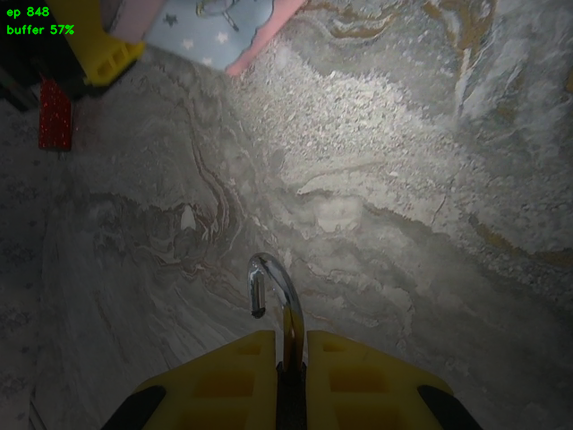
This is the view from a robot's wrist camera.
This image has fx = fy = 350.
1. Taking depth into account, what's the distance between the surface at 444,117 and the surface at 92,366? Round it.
43 cm.
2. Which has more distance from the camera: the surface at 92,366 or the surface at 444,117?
The surface at 92,366.
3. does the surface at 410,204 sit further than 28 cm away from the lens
No.
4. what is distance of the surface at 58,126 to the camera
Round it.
49 cm.
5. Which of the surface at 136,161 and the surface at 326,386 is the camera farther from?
The surface at 136,161.
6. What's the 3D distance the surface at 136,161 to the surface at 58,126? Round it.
26 cm.
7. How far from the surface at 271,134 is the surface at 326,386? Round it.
15 cm.
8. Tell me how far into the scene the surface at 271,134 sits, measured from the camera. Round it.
19 cm.
